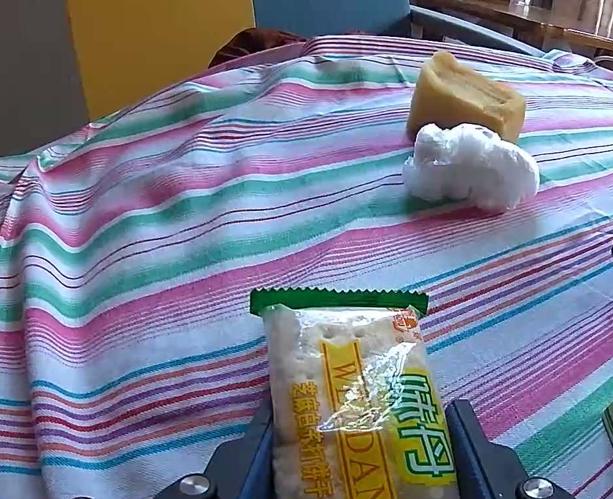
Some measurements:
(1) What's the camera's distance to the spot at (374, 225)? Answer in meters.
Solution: Around 0.194 m.
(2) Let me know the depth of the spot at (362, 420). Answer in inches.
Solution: 3.7 in.
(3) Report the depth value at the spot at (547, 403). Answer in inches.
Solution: 4.5 in or so.
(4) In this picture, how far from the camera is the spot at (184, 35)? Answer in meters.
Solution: I'd estimate 0.729 m.
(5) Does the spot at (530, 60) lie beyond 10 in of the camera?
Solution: yes
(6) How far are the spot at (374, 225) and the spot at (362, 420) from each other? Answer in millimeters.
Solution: About 115 mm.
